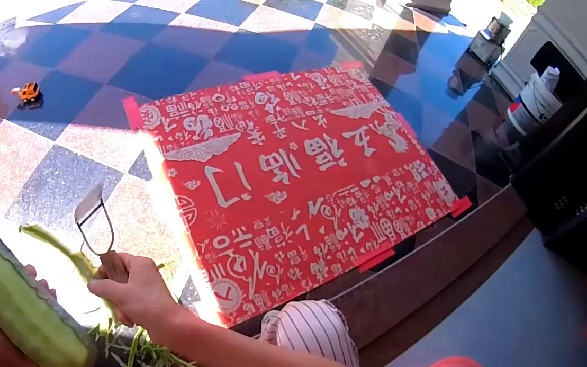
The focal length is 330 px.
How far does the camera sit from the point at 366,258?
3.124ft

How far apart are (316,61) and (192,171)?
84.6cm

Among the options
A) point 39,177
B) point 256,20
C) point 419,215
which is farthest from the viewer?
point 256,20

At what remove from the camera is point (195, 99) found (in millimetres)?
1114

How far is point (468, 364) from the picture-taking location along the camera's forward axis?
70.1 cm

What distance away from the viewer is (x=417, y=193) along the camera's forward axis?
1.166 m

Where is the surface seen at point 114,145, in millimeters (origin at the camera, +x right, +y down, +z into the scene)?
(-568, -129, 925)

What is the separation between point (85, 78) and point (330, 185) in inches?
40.11

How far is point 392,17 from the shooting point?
2.282m

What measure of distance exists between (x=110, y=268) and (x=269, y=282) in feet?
1.889

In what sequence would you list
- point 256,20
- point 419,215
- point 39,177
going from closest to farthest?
1. point 39,177
2. point 419,215
3. point 256,20

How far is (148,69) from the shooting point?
44.66 inches

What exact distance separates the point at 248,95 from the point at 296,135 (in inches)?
9.62

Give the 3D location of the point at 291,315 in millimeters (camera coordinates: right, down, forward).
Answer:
(-1, 155, 362)

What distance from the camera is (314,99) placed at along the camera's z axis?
4.195 ft

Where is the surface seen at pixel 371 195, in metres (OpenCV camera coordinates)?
(0.267, 0.037, 1.095)

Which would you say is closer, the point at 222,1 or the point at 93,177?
the point at 93,177

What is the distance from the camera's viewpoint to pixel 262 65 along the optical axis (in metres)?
1.327

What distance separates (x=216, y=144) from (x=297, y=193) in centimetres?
30.5

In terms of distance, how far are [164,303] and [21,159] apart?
37.38 inches

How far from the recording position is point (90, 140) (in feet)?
2.973

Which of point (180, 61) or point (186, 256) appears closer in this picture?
point (186, 256)

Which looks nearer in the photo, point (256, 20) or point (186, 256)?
point (186, 256)
